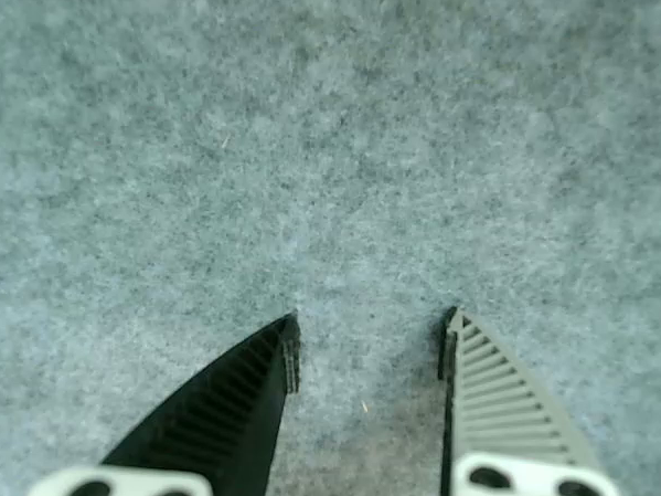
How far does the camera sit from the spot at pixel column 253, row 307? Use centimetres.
15.2 cm

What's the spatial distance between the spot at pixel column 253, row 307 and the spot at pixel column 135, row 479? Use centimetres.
7.9 cm

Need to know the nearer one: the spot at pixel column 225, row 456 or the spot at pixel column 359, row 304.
the spot at pixel column 225, row 456

